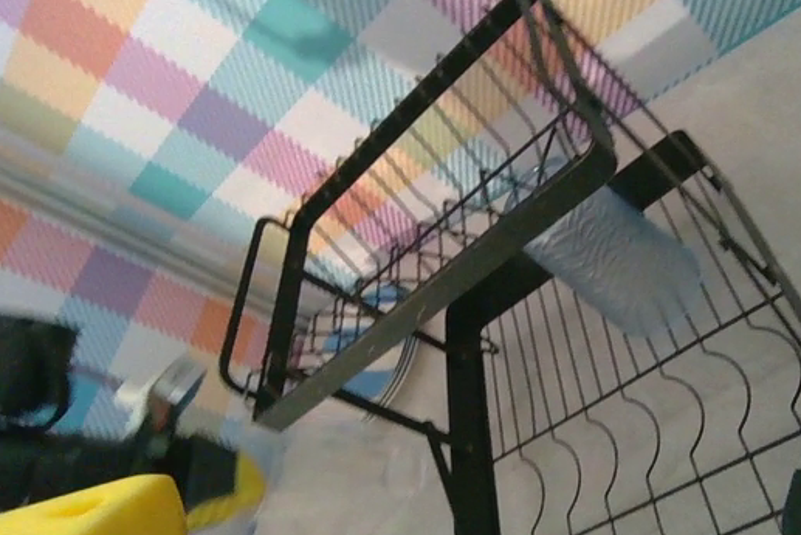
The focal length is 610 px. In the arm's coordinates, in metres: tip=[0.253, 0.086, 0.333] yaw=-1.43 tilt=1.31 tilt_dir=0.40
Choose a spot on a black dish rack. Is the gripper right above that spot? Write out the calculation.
Black dish rack: pixel (615, 467)
Where the gripper would land: below the picture
Error right in the picture ≈ -0.161 m
Error up in the picture ≈ 0.164 m
Picture right, in the arm's axes = (cos(yaw), sin(yaw)) = (cos(-1.43), sin(-1.43)) = (0.140, -0.990)
Picture up, in the arm's axes = (-sin(yaw), cos(yaw)) = (0.990, 0.140)
Move = error right * picture right + error up * picture up = -0.161 * (0.140, -0.990) + 0.164 * (0.990, 0.140) = (0.140, 0.182) m
Target = tip + move = (0.253, 0.086) + (0.140, 0.182) = (0.393, 0.268) m
Distance to move = sqrt(0.140^2 + 0.182^2) = 0.230 m
Lined up (within 0.02 m)? 0.230 >= 0.02, so no
